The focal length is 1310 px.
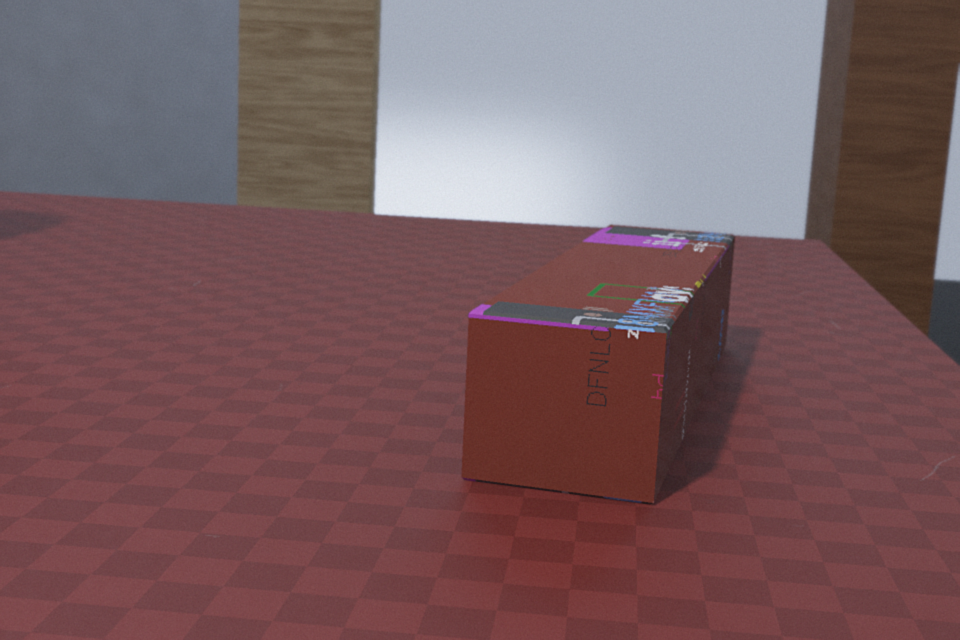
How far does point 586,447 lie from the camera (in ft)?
0.986

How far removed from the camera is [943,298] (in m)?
4.501

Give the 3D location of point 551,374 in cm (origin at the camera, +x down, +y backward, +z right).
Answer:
(1.2, -30.0, 1.6)

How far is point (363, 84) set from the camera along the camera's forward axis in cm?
306.5

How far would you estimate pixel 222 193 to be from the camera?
4.632 m

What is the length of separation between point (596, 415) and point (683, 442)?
2.37 inches

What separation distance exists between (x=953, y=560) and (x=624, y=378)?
0.260 ft

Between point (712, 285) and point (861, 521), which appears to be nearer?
point (861, 521)

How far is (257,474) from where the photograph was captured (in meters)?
0.308

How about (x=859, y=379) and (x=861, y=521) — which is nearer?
(x=861, y=521)

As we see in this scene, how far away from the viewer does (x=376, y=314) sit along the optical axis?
1.648 ft

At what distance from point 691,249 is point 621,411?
0.136m

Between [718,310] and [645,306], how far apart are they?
4.51 inches

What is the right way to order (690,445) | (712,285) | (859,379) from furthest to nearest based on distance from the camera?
(859,379), (712,285), (690,445)

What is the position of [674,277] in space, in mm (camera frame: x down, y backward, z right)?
(-12, -363, 54)

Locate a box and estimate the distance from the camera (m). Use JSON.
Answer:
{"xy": [597, 363], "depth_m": 0.296}

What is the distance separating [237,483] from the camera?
0.988 ft

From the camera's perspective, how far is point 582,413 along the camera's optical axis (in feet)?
0.982
